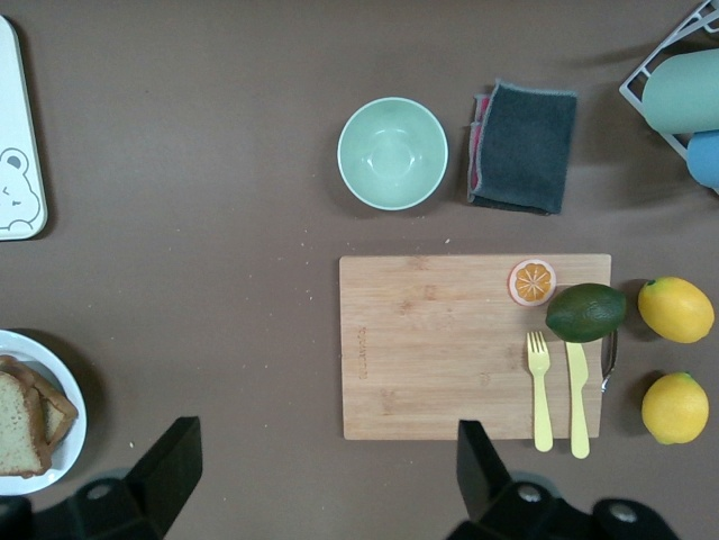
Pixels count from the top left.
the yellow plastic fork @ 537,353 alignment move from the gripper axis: 22.7 cm to the right; 8.2 cm down
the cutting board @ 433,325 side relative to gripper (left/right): right
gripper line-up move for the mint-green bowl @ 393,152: 5.1 cm to the right; 15.8 cm up
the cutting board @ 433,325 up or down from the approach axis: down
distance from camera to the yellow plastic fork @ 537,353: 52.7 cm
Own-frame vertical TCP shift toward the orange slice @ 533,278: up
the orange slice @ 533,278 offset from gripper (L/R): 21.9 cm to the right
